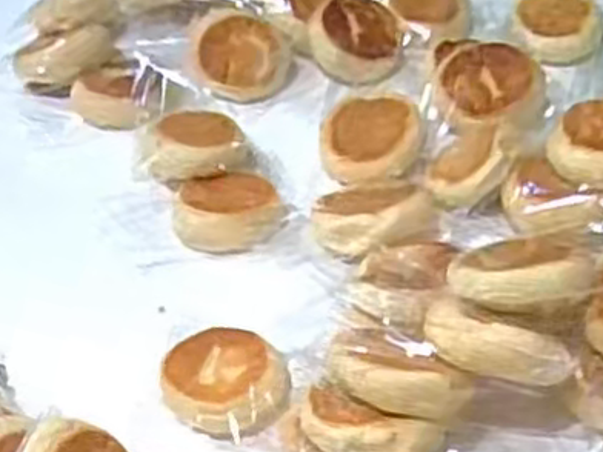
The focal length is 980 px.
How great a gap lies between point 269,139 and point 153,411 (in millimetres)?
338

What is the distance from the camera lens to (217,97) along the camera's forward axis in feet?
3.302

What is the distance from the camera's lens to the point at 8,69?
3.432 ft

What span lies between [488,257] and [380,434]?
211 millimetres

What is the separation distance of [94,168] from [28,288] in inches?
5.91

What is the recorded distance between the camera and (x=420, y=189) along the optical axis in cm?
86.5

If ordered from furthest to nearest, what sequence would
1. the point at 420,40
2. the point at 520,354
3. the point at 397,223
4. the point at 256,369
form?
the point at 420,40
the point at 397,223
the point at 256,369
the point at 520,354

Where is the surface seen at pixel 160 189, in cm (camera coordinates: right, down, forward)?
(-13.3, -3.4, 92.2)

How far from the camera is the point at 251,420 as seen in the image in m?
0.711

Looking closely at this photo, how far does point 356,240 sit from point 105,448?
28.2 cm

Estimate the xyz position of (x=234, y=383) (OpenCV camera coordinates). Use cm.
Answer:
(-5.1, 11.9, 73.6)

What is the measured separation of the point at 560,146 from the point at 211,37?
390mm

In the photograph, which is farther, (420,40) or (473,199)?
(420,40)

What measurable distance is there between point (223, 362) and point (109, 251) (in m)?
0.194

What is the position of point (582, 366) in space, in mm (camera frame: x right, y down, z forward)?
(206, 104, 727)

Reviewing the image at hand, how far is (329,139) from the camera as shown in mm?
942

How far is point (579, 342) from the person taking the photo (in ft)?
2.429

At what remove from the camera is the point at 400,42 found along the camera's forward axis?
3.443 ft

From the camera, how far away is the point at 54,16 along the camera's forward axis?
105.4 cm

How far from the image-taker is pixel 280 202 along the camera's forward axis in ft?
2.944

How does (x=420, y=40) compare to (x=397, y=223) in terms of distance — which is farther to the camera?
(x=420, y=40)

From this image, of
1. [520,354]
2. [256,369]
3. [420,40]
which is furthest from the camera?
[420,40]
